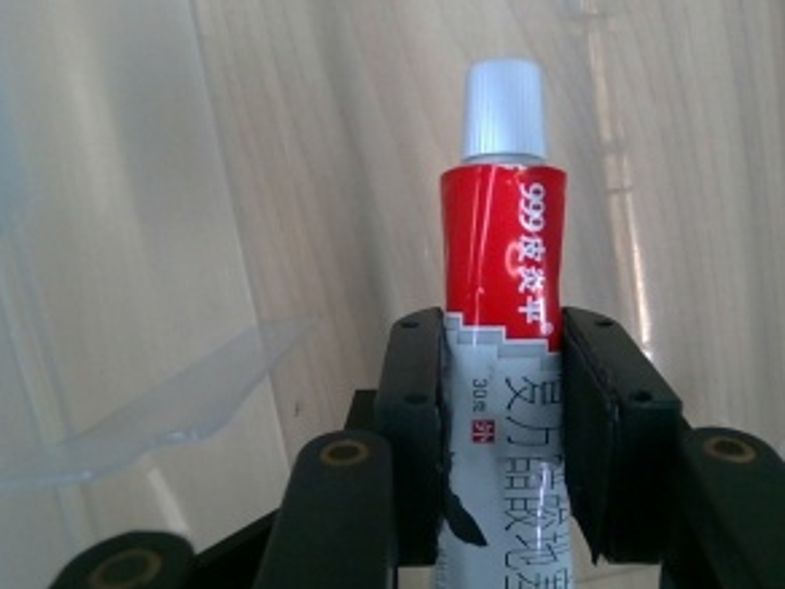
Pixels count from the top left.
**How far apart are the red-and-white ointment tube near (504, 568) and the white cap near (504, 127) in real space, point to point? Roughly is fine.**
6 cm.

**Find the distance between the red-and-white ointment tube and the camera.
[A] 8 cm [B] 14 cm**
[A] 8 cm

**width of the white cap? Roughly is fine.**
1 cm.

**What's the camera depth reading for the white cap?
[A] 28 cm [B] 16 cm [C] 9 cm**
[C] 9 cm

